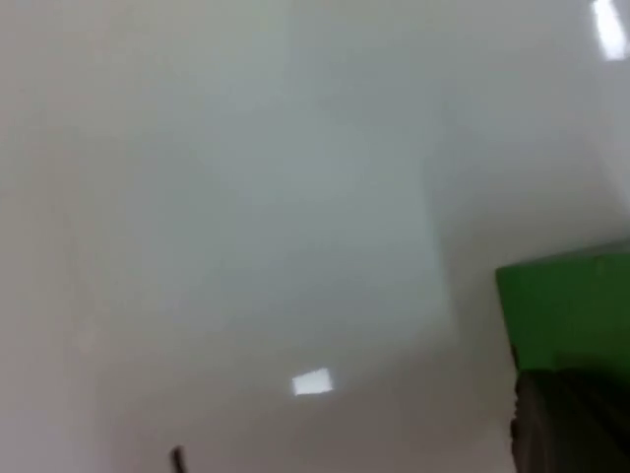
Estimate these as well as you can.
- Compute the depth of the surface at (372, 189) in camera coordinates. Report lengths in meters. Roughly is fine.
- 0.14 meters.
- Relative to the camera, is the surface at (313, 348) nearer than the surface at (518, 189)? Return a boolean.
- True
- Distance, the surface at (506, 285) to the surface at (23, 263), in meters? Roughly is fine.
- 0.10 meters.
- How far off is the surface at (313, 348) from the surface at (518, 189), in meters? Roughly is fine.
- 0.07 meters.
